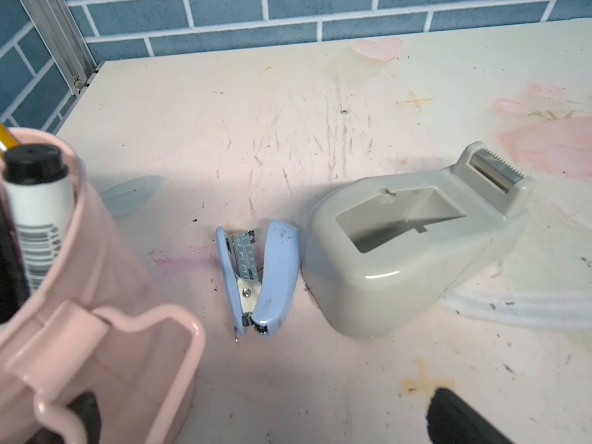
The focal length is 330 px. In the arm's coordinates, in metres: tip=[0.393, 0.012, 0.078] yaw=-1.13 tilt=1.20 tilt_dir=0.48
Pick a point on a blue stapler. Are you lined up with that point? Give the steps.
Blue stapler: pixel (256, 277)
Spot straight below the gripper: (278, 437)
Offset right in the picture ≈ -0.009 m
Offset up in the picture ≈ 0.063 m
Picture right, in the arm's axes = (cos(yaw), sin(yaw)) = (cos(-1.13), sin(-1.13)) = (0.427, -0.904)
Picture up, in the arm's axes = (-sin(yaw), cos(yaw)) = (0.904, 0.427)
Move = offset right · picture right + offset up · picture up = -0.009 · (0.427, -0.904) + 0.063 · (0.904, 0.427) = (0.053, 0.035) m
Target = tip + move = (0.393, 0.012) + (0.053, 0.035) = (0.446, 0.047) m
Distance to move = √(0.053² + 0.035²) = 0.064 m
Lined up (within 0.02 m)? 0.064 ≥ 0.02, so no
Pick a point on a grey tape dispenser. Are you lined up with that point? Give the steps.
Grey tape dispenser: pixel (406, 247)
Spot straight below the gripper: (278, 437)
Offset right in the picture ≈ 0.060 m
Offset up in the picture ≈ 0.058 m
Picture right, in the arm's axes = (cos(yaw), sin(yaw)) = (cos(-1.13), sin(-1.13)) = (0.427, -0.904)
Picture up, in the arm's axes = (-sin(yaw), cos(yaw)) = (0.904, 0.427)
Move = offset right · picture right + offset up · picture up = 0.060 · (0.427, -0.904) + 0.058 · (0.904, 0.427) = (0.078, -0.029) m
Target = tip + move = (0.393, 0.012) + (0.078, -0.029) = (0.471, -0.017) m
Distance to move = √(0.078² + (-0.029)²) = 0.083 m
Lined up (within 0.02 m)? 0.083 ≥ 0.02, so no
